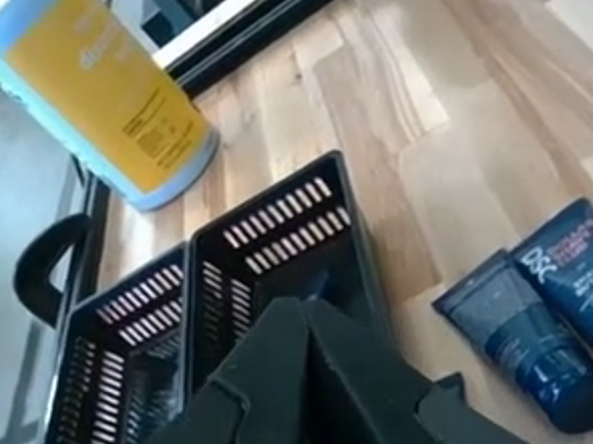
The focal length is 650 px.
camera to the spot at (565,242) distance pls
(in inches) It's roughly 12.3 inches from the lens.
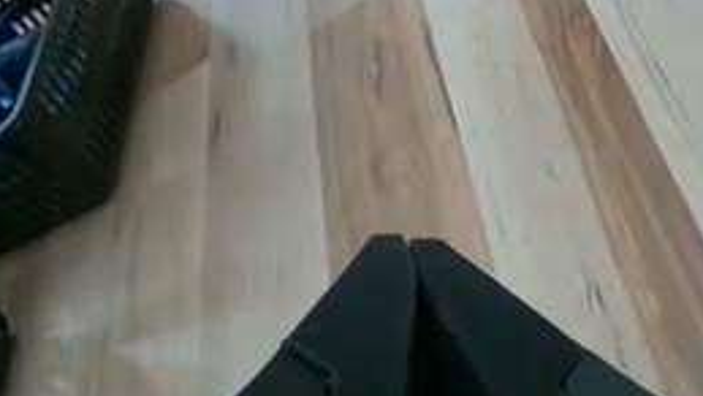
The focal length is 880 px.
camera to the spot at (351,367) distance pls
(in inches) It's roughly 2.8 inches from the lens.
